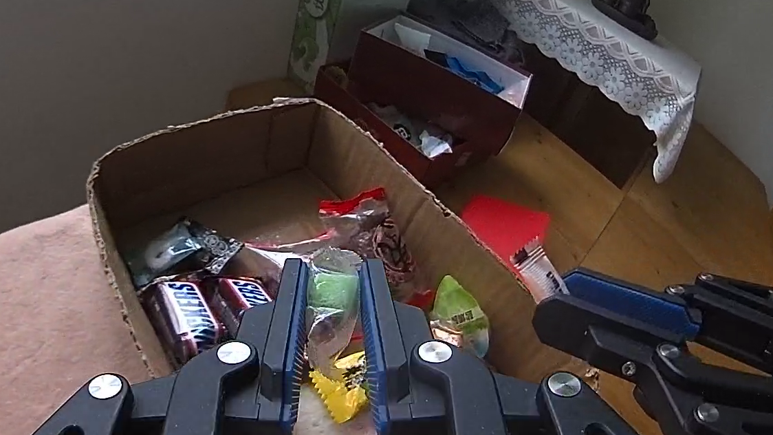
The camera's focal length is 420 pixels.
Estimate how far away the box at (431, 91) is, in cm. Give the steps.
True size ~ 31.1 cm
Opposite edges: (360, 34), (500, 148)
Apparent size = sqrt((500 - 360)**2 + (148 - 34)**2) = 181 px
Depth = focal length * true size / apparent size = 420 * 31.1 / 181 = 72.2 cm
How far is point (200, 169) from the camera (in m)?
0.267
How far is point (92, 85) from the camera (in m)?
0.622
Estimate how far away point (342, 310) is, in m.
0.118
